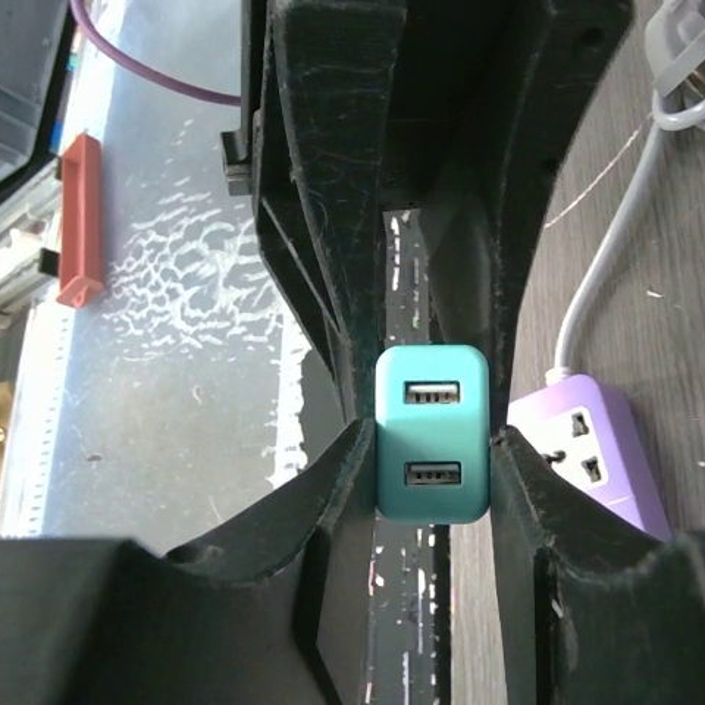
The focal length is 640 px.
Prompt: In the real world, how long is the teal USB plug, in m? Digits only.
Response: 0.038

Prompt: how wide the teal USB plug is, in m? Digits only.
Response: 0.024

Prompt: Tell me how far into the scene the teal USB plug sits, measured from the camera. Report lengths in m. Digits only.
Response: 0.139

